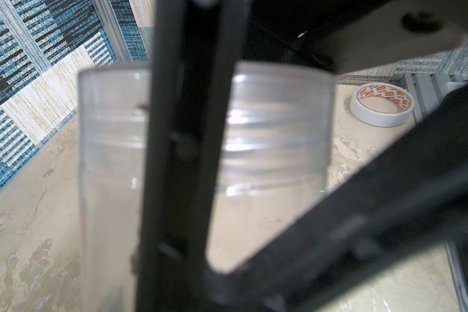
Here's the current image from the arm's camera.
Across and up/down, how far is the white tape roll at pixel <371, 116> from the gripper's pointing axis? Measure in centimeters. right 28.9 cm / down 4.9 cm
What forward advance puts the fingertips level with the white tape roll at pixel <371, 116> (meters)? about 0.313 m
